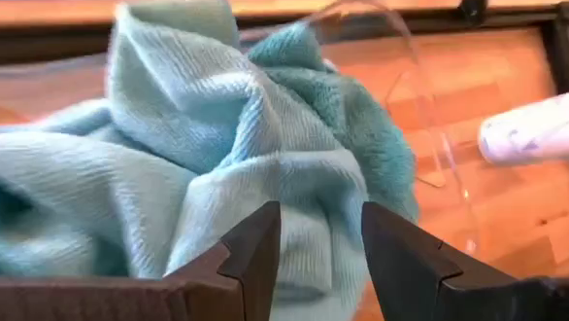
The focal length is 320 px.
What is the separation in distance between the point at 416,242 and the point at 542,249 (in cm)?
35.8

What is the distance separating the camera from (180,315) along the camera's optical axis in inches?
1.42

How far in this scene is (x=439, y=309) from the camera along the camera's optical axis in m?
0.06

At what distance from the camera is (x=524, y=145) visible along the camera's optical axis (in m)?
0.29

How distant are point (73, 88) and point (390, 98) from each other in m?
0.25

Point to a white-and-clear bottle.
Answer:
[546, 126]

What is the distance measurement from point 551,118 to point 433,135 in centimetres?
9.6

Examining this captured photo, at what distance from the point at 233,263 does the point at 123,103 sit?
11.7cm

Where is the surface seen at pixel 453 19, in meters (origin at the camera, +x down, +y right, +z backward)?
(-0.147, 0.178, -0.322)

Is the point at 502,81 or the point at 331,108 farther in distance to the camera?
the point at 502,81

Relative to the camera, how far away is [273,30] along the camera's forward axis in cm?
25.9

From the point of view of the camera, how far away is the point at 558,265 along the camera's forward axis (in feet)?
1.07

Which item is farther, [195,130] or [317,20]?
[317,20]

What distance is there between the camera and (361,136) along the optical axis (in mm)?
178

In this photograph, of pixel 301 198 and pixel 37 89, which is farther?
pixel 37 89

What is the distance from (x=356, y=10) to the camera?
28.7cm

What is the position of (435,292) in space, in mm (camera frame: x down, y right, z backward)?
(26, 30, -60)

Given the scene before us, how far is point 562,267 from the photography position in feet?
1.07
